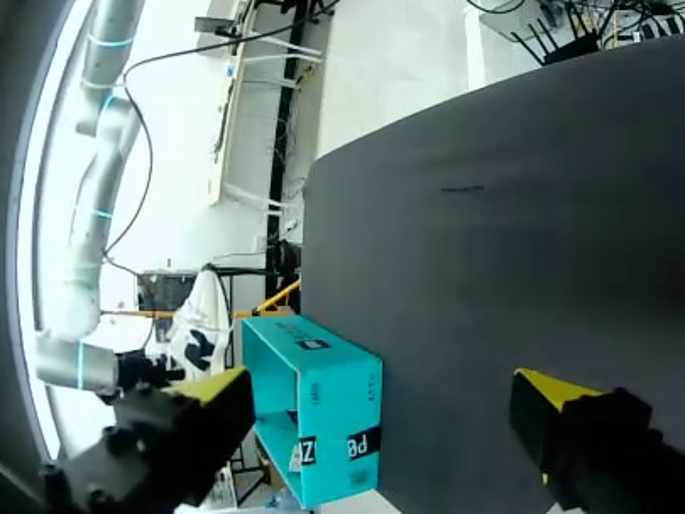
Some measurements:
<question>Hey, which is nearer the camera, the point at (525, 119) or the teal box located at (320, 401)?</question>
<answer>the point at (525, 119)</answer>
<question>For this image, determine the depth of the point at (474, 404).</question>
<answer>0.410m</answer>
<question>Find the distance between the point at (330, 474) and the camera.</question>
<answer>0.547m</answer>
